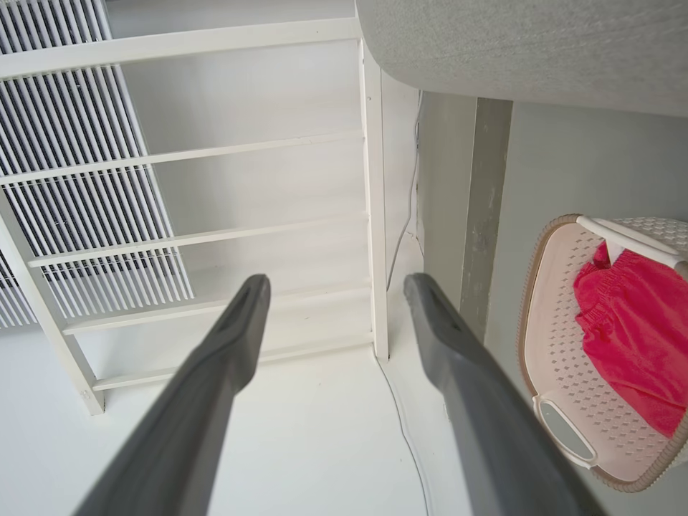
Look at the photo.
**Question:** Tell me how far into the scene the spot at pixel (x=634, y=269) sits, measured from the camera.
(A) 69 cm (B) 39 cm (C) 22 cm
**Answer:** B

**Question:** Say which is more distant from the camera: the spot at pixel (x=509, y=153) or the spot at pixel (x=230, y=73).
(A) the spot at pixel (x=509, y=153) (B) the spot at pixel (x=230, y=73)
**Answer:** B

**Question:** I want to know how far the spot at pixel (x=546, y=239) is from the camera.
(A) 20 cm (B) 214 cm (C) 98 cm (D) 44 cm
**Answer:** D

**Question:** closer one? the spot at pixel (x=28, y=264) / the spot at pixel (x=634, y=220)
(A) the spot at pixel (x=28, y=264) (B) the spot at pixel (x=634, y=220)
**Answer:** B

